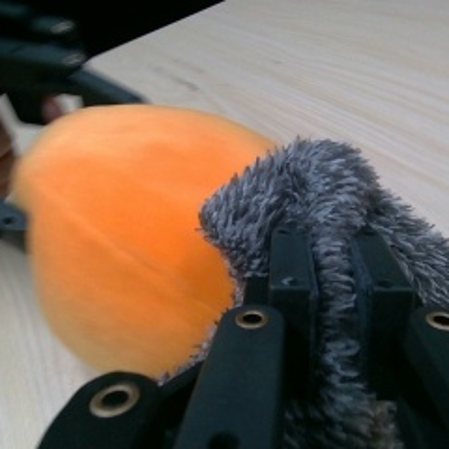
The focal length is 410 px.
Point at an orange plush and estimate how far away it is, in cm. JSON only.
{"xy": [124, 167], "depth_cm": 11.9}
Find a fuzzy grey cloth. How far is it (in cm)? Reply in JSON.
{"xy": [311, 189], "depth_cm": 11.3}
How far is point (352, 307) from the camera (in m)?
0.084
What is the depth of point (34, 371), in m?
0.200
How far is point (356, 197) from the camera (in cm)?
11.1
